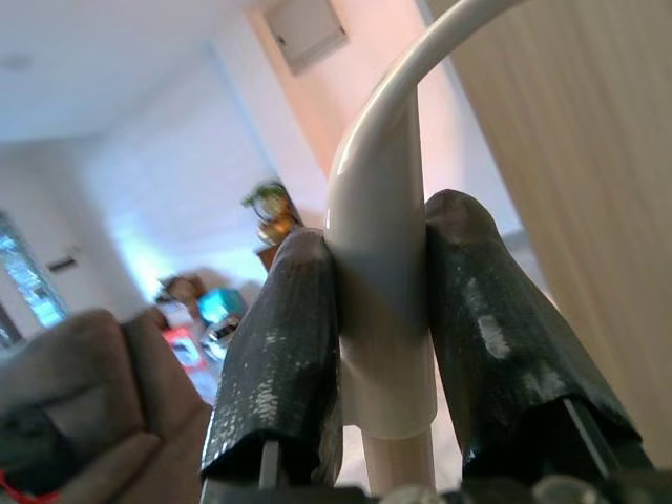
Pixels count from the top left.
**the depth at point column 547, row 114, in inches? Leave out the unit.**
29.3

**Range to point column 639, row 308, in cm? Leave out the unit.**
79.9

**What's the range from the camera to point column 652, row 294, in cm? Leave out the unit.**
78.5

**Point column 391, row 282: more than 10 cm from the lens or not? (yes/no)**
no

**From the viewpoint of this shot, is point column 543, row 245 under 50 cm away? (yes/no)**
no

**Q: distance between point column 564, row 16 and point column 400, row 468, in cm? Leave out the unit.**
79.6

